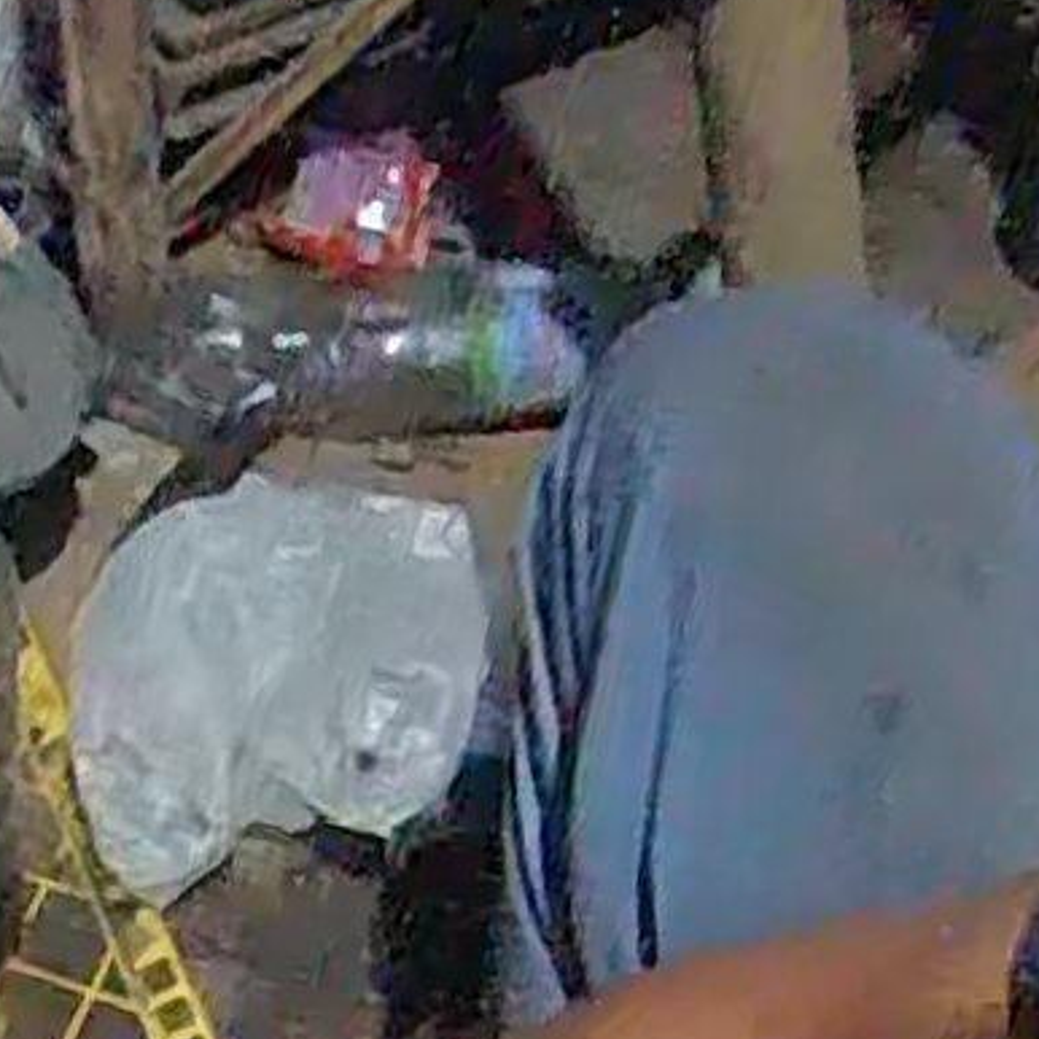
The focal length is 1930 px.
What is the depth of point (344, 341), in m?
1.05
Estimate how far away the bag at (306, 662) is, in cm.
93.7
